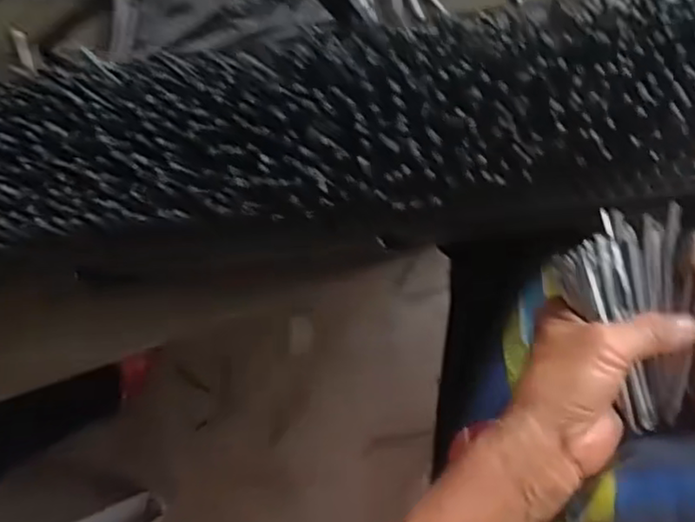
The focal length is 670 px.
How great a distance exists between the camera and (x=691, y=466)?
31.5 cm

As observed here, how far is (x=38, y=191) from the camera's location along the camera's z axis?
48.8 centimetres

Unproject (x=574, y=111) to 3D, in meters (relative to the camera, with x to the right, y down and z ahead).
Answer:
(0.134, -0.088, 0.374)

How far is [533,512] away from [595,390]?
0.227 feet

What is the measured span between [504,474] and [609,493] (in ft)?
0.176

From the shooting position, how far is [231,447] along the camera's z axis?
1.106 m

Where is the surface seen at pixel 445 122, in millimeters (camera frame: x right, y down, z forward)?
(61, -84, 399)

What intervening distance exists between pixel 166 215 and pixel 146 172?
0.102 feet

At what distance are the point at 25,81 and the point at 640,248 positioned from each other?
41.2 cm

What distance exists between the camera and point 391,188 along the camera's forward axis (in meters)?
0.409

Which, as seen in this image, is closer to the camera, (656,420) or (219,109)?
(656,420)

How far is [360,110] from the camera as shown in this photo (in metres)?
0.415

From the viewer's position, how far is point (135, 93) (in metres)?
0.470

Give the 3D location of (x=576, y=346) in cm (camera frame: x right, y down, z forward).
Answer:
(11.9, 4.4, 33.2)

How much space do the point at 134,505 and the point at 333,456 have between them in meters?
0.286

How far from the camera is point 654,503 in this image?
302mm

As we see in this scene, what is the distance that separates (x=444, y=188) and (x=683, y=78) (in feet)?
0.510

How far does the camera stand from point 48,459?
1002 millimetres

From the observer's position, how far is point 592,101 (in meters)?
0.371
